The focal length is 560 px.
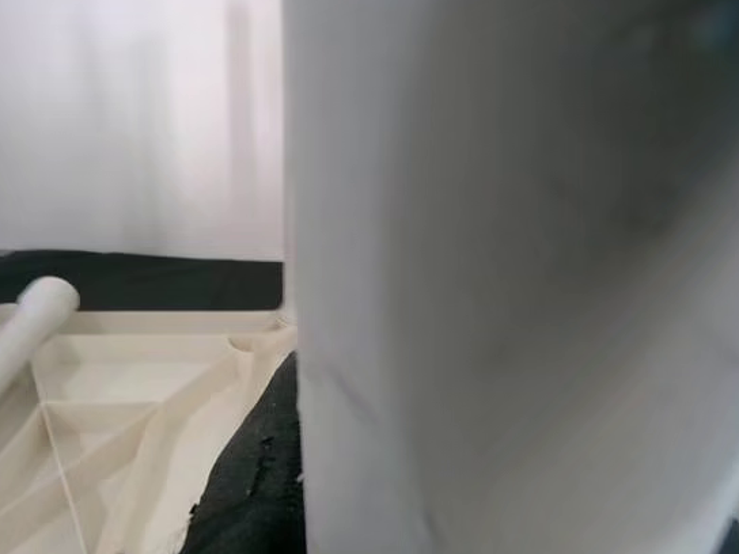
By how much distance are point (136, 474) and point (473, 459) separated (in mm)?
414

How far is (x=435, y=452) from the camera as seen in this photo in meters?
0.08

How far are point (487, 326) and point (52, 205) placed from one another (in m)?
0.88

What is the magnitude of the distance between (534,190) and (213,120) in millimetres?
751

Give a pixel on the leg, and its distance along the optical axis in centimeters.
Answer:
(548,285), 10.0 centimeters

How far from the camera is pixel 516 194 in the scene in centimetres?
10.6

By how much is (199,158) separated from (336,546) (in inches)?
31.53

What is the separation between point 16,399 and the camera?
49.8 cm

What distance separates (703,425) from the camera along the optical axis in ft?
0.30

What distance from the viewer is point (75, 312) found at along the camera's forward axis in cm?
60.7

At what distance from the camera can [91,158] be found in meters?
0.81

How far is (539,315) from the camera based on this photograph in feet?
0.33

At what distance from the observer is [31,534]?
1.243 ft

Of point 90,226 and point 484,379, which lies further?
point 90,226

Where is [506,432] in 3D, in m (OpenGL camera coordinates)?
(0.022, -0.025, -0.087)

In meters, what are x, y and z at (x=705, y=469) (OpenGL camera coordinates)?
(0.057, -0.032, -0.089)

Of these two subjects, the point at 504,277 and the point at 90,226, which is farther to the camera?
the point at 90,226

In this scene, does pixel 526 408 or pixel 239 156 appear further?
pixel 239 156
